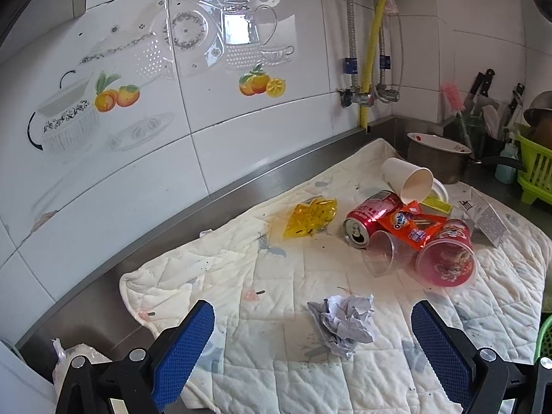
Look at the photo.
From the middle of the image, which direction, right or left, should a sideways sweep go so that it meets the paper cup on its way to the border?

right

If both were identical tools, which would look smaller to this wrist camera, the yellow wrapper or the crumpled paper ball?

the yellow wrapper

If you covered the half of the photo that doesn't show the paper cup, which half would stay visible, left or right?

right

